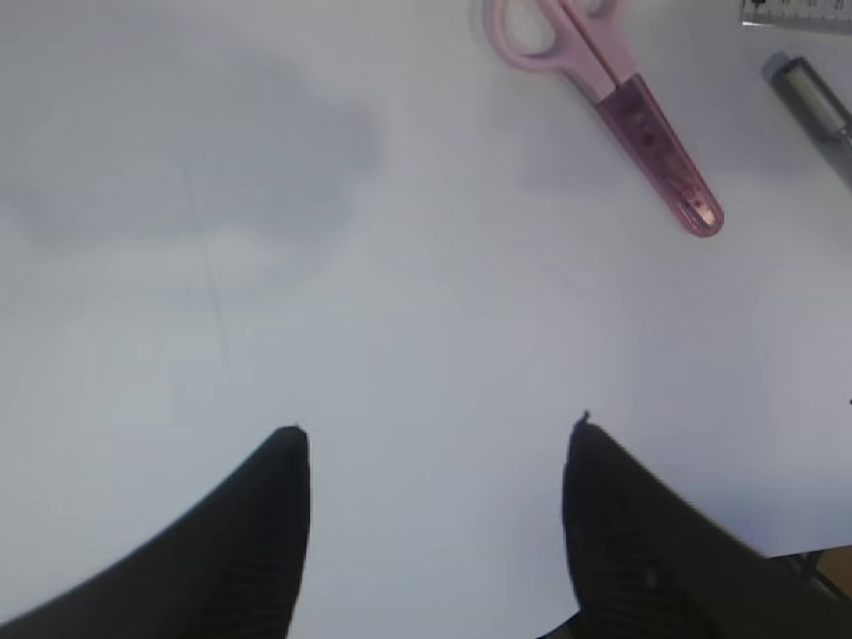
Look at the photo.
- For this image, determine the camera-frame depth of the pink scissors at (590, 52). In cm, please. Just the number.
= 23.5
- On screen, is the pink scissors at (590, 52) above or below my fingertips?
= above
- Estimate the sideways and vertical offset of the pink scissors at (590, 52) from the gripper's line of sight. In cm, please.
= 5.5 to the right, 7.0 up
